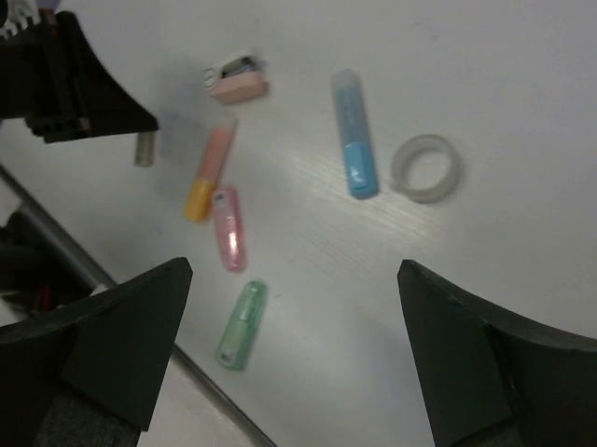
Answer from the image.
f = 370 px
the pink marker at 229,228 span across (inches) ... 1.1
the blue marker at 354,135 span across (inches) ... 1.1
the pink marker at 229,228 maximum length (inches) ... 3.4
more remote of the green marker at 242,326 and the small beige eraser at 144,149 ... small beige eraser
